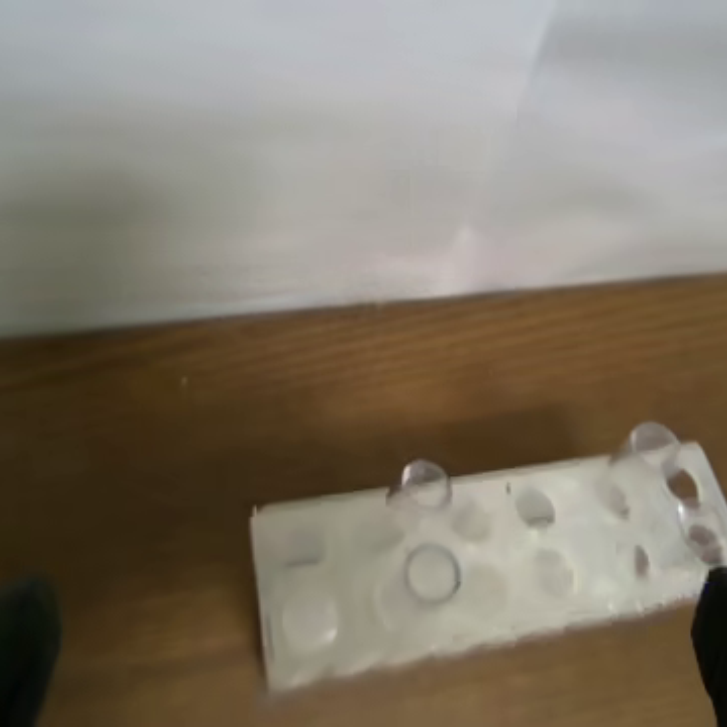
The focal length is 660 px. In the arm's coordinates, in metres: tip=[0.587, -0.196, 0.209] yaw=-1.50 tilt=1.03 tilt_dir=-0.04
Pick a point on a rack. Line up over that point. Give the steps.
Rack: at (497, 572)
Spot straight below the gripper: (305, 705)
Offset right in the image ≈ 0.060 m
Offset up in the image ≈ 0.041 m
Image right, in the arm's axes = (cos(yaw), sin(yaw)) = (cos(-1.50), sin(-1.50)) = (0.071, -0.997)
Image up, in the arm's axes = (-sin(yaw), cos(yaw)) = (0.997, 0.071)
Move = offset right * image right + offset up * image up = 0.060 * (0.071, -0.997) + 0.041 * (0.997, 0.071) = (0.045, -0.057) m
New position = tip + move = (0.587, -0.196) + (0.045, -0.057) = (0.632, -0.253) m
Distance to move = sqrt(0.045^2 + (-0.057)^2) = 0.073 m
Already lined up (within 0.02 m)? 0.073 >= 0.02, so no
